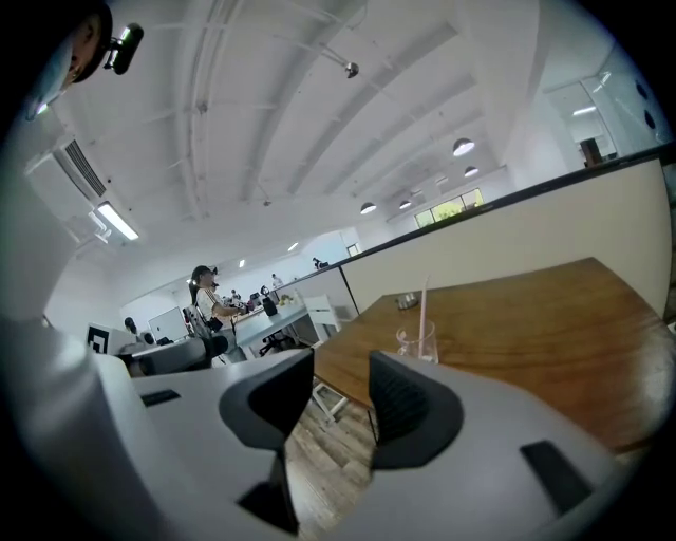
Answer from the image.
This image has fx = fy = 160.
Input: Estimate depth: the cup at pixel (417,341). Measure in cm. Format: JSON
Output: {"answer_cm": 27.0}
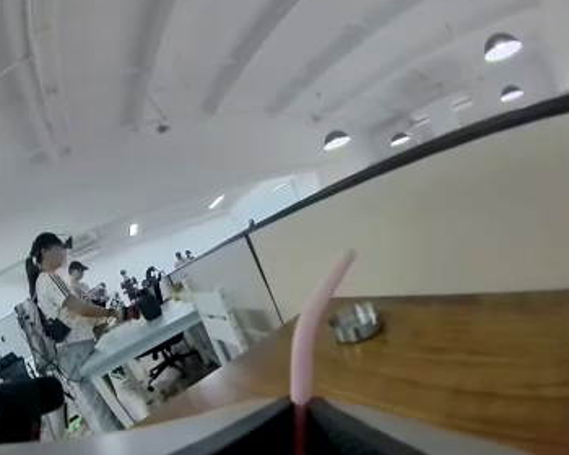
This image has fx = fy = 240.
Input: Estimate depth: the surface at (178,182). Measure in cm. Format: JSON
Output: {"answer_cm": 400.2}
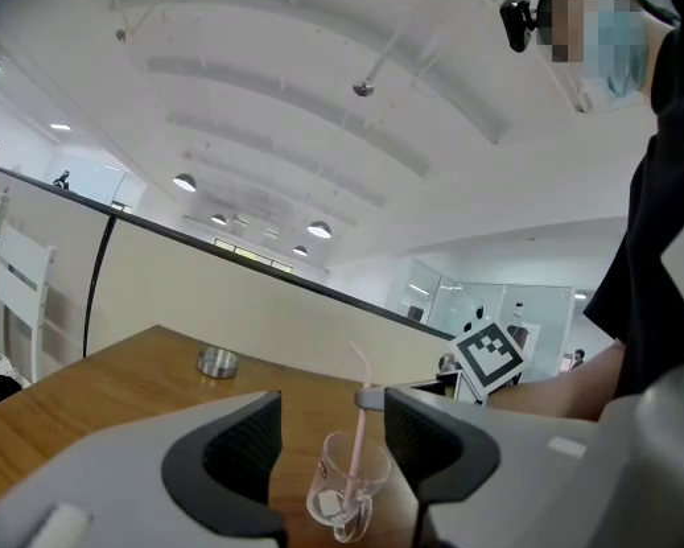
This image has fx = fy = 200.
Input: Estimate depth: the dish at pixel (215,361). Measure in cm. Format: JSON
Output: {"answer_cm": 39.4}
